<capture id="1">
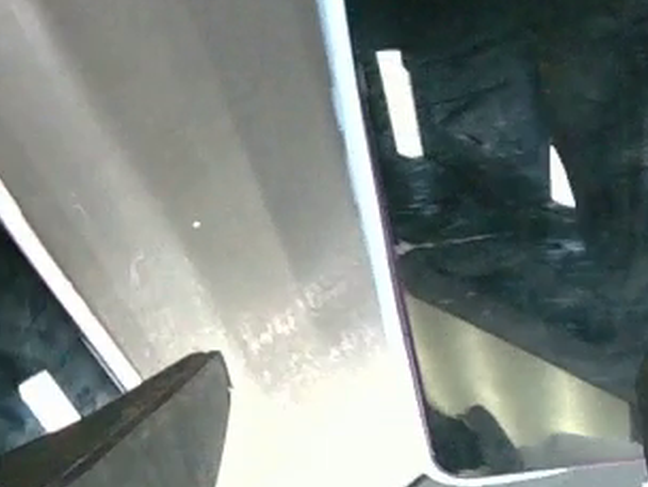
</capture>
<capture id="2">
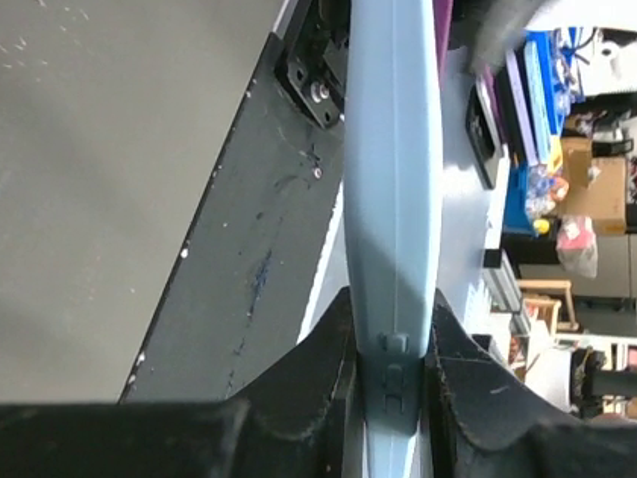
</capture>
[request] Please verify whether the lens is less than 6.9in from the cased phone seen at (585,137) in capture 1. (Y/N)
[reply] Y.
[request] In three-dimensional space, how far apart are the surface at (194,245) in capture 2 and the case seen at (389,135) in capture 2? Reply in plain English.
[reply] The surface at (194,245) in capture 2 and the case seen at (389,135) in capture 2 are 9.8in apart.
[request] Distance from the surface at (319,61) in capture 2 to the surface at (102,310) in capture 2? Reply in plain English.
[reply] Going straight from the surface at (102,310) in capture 2 to the surface at (319,61) in capture 2 covers 8.6in.
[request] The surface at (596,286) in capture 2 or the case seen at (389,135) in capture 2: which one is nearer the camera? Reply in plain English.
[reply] In the comparison between the surface at (596,286) in capture 2 and the case seen at (389,135) in capture 2, the closer to the camera is the case seen at (389,135) in capture 2.
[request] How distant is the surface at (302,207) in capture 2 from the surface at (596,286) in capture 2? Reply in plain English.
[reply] The Euclidean distance from the surface at (596,286) in capture 2 to the surface at (302,207) in capture 2 measures 179.5in.
